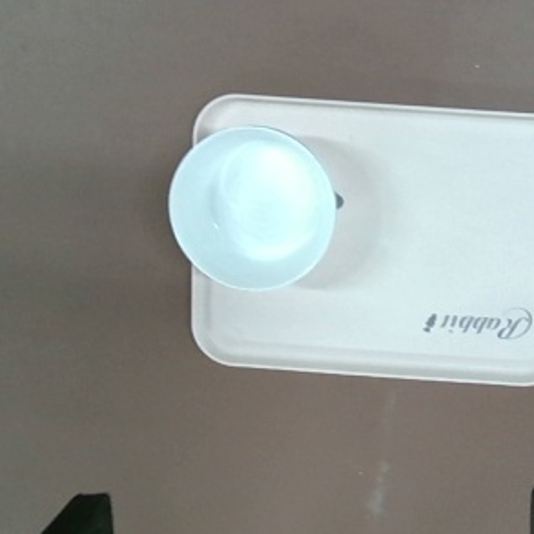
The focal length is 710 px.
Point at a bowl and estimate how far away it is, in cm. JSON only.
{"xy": [250, 208], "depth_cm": 54.8}
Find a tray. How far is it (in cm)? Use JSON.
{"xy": [474, 250], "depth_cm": 56.6}
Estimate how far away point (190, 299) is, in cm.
58.3
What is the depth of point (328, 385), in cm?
59.5
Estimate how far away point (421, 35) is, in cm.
53.3
